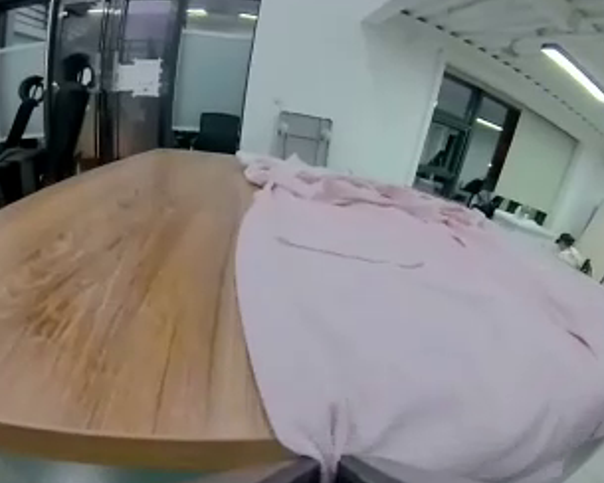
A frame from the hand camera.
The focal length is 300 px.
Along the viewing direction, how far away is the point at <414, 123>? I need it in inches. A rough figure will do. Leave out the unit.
157
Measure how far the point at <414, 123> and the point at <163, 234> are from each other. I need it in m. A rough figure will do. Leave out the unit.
4.38
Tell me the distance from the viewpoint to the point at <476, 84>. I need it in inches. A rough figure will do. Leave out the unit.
159
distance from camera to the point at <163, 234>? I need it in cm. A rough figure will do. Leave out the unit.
28
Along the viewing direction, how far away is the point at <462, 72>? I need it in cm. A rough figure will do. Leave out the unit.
389
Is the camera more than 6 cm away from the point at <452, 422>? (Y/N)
Y
